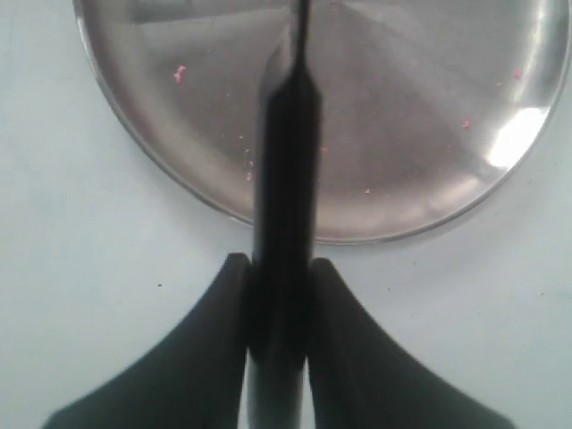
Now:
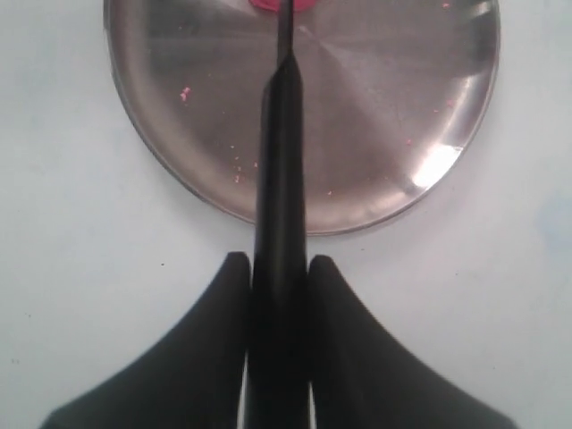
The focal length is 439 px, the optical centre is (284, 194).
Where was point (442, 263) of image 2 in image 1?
[528, 276]
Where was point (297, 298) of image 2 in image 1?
on the gripper
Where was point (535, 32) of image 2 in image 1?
out of view
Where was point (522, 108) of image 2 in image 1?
out of view
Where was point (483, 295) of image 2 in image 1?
out of view
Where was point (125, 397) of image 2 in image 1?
on the gripper
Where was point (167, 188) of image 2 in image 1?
[162, 192]
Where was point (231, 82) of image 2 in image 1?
[236, 57]
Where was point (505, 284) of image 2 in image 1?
out of view
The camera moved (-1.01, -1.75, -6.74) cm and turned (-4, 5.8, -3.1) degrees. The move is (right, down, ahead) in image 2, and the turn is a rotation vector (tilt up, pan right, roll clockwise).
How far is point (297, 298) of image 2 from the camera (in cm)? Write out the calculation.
Same point in image 1: it moves with the camera, so can't triangulate
Depth by eye ≈ 9.8 cm
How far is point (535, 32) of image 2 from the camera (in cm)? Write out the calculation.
Same point in image 1: out of view, so can't triangulate
Depth by eye ≈ 36.8 cm
